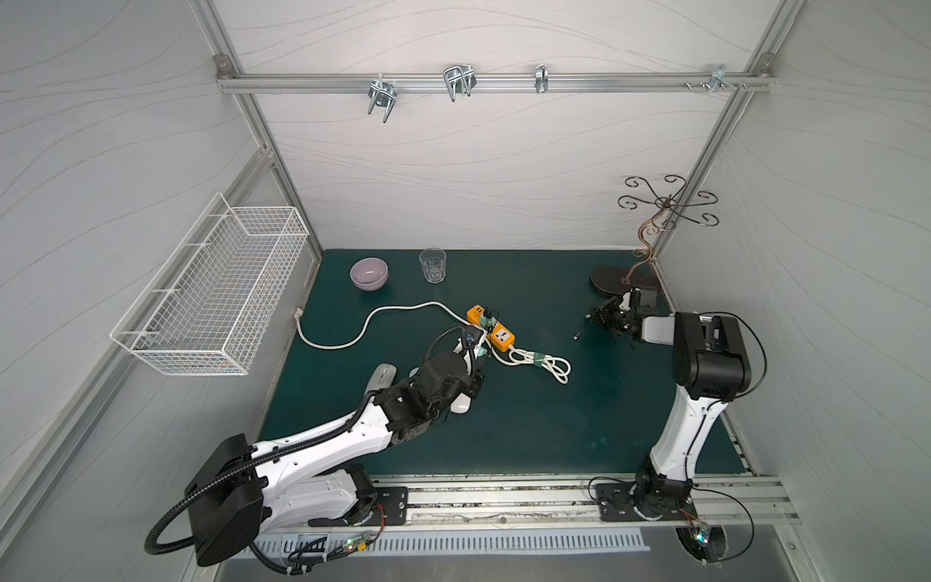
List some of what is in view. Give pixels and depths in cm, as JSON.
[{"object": "short black usb cable", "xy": [577, 337], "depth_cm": 101.8}, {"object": "clear glass cup", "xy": [433, 260], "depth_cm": 115.9}, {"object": "brown metal jewelry stand", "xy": [631, 283], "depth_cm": 113.9}, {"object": "pink bowl", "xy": [369, 274], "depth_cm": 113.0}]
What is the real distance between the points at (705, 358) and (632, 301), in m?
0.35
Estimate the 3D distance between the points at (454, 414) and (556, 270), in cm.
56.1
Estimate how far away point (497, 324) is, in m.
1.01
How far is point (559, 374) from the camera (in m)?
0.94
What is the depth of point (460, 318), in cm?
105.1
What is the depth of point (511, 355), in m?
0.98
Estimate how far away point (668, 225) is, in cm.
116.1
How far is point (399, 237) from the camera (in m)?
1.23
